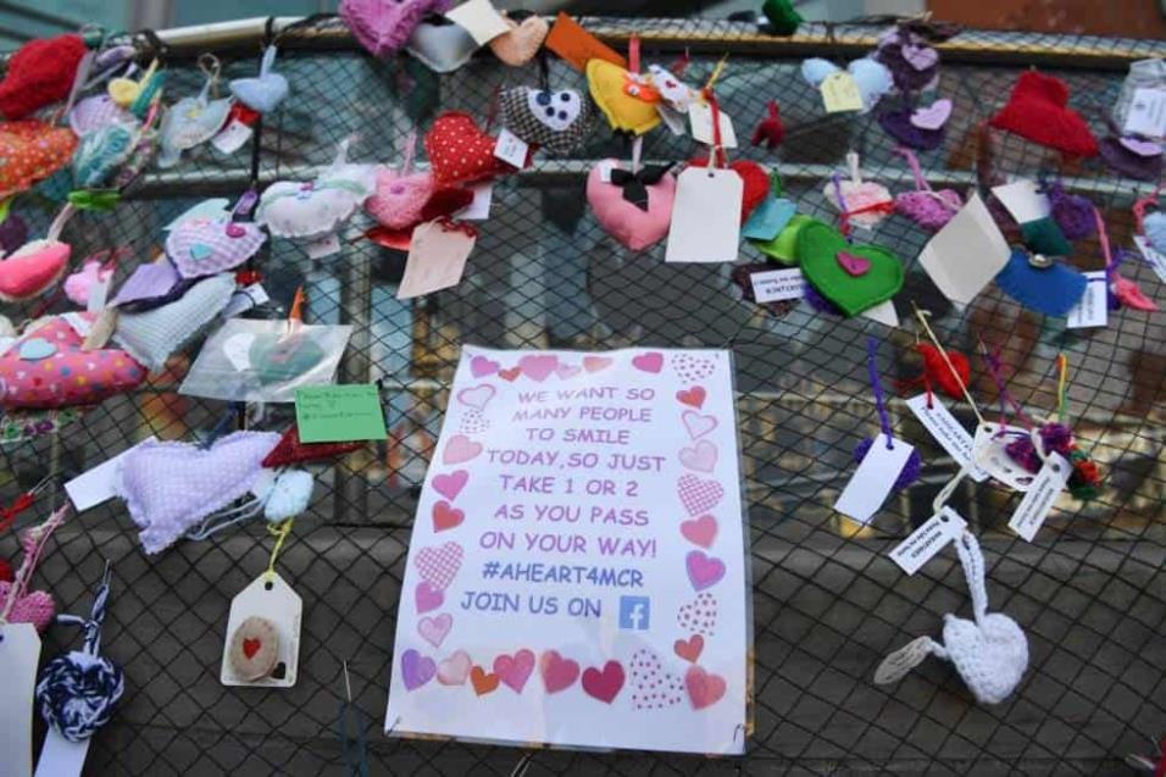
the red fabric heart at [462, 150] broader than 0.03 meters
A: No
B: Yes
B
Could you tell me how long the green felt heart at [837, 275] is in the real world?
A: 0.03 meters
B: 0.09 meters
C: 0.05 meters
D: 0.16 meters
B
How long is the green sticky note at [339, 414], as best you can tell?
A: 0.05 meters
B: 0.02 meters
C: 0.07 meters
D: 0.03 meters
C
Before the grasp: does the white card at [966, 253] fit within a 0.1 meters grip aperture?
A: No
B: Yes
B
